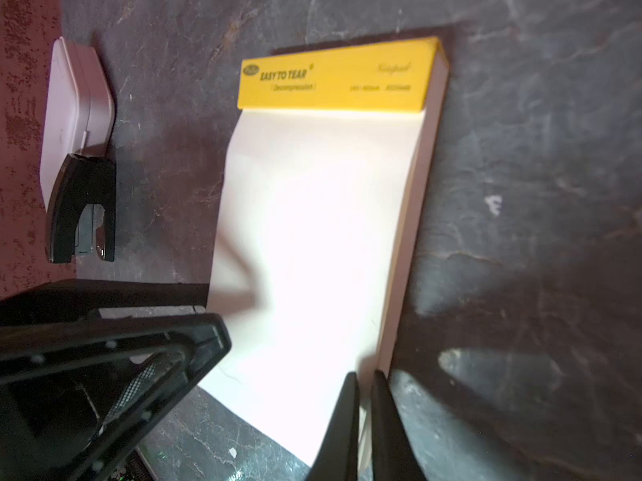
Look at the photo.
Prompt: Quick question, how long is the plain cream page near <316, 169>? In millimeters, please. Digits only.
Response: 130

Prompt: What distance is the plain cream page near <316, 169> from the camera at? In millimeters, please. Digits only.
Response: 99

